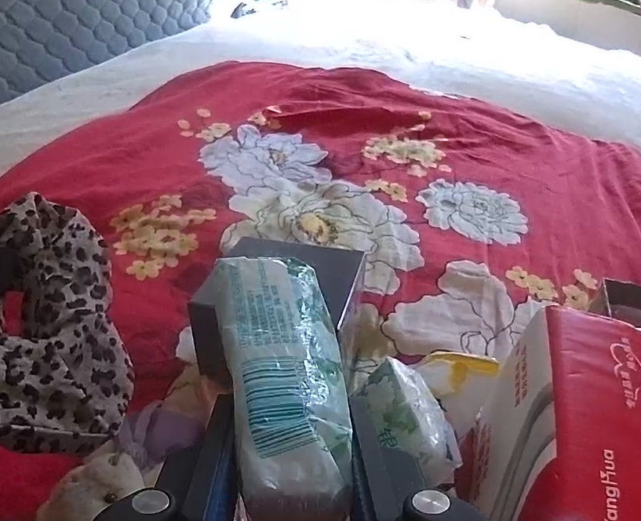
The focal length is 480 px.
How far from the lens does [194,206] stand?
0.40m

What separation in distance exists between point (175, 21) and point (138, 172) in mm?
797

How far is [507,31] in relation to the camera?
1.33 m

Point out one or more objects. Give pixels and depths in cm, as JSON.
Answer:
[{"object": "tissue pack", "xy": [289, 373], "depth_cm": 10.6}, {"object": "red box", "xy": [603, 422], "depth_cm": 14.7}]

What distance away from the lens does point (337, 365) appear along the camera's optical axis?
0.12m

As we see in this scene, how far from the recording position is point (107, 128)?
50.0 centimetres

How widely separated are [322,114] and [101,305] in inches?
17.60

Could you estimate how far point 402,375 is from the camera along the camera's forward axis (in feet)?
0.64

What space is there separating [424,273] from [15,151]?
469mm

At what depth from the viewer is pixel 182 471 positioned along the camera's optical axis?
87 mm

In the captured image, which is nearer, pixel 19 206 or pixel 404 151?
pixel 19 206

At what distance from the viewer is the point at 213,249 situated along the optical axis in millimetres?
350

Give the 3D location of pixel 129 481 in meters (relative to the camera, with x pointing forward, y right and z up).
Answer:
(0.172, -0.078, -0.090)

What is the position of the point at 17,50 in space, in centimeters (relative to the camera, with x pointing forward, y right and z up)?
(63.0, -49.0, 35.4)

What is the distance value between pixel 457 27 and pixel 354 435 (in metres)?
1.43

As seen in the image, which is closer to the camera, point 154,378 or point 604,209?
point 154,378

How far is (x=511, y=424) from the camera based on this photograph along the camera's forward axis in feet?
0.58

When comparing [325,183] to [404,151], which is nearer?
[325,183]
